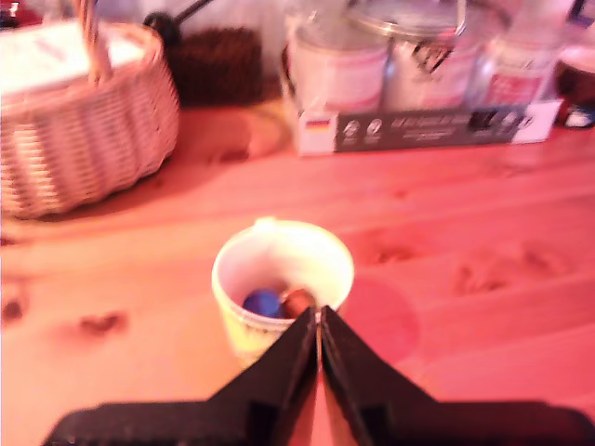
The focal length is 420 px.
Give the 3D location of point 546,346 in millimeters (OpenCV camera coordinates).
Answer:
(178, 86, 305)

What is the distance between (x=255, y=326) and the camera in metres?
0.225

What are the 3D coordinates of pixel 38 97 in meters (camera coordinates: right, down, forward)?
(-0.202, -0.100, 0.324)

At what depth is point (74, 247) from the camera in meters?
0.370

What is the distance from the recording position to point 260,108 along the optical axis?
1.894 ft

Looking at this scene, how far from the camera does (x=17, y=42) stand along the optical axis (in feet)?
1.262

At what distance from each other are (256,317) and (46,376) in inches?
6.46

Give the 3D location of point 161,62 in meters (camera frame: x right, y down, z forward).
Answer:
(-0.136, -0.160, 0.411)

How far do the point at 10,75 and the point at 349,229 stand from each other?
1.024 feet

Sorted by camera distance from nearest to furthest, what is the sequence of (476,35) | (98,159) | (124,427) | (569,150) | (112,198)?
(124,427) < (98,159) < (112,198) < (476,35) < (569,150)

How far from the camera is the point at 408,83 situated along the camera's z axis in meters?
0.452

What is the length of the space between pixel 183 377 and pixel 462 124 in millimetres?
401

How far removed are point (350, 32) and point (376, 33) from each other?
0.094 ft

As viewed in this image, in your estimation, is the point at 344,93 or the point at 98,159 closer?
the point at 98,159

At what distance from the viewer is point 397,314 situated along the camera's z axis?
32.3cm

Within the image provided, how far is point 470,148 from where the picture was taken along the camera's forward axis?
1.671 feet

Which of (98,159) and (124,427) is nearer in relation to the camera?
(124,427)

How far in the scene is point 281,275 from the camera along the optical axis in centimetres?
30.1

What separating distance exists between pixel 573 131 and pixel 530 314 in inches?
13.41

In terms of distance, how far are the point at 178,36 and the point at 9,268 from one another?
338mm

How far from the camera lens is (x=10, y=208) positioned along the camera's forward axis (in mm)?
371

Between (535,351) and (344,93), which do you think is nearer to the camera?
(535,351)

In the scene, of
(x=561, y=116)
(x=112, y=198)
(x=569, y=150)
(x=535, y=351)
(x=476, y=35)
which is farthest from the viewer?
(x=561, y=116)
